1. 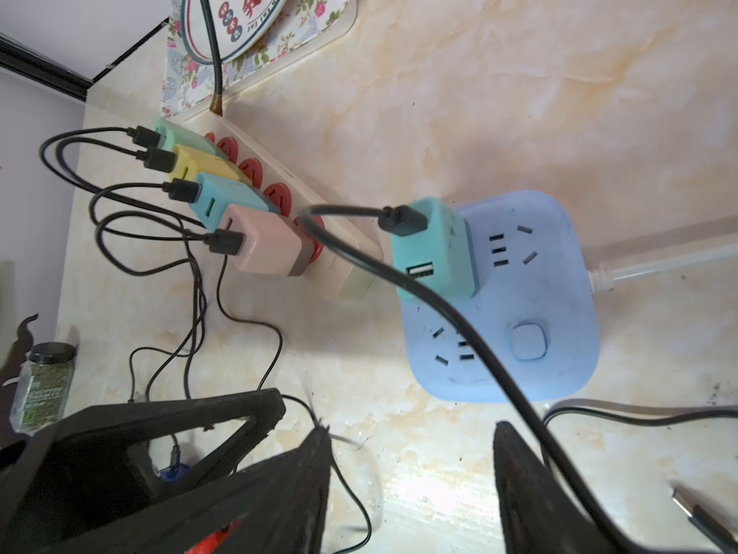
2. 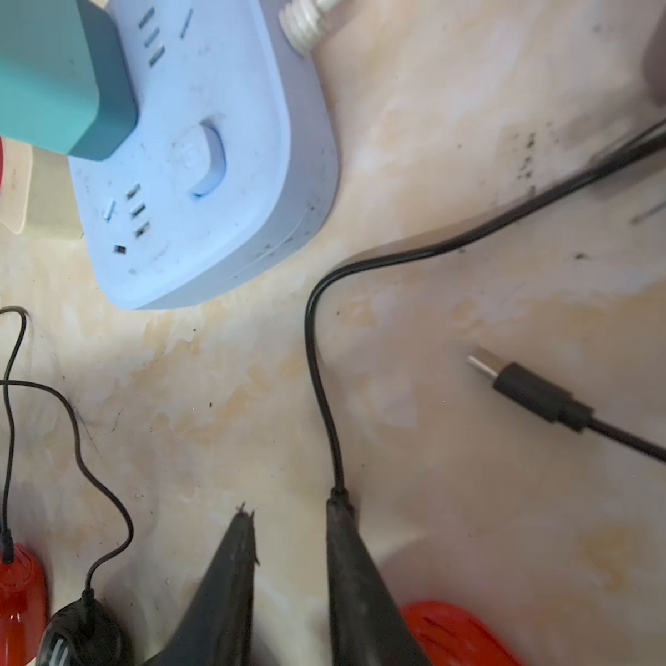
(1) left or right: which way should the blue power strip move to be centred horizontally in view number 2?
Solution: right
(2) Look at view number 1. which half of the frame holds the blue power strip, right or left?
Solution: right
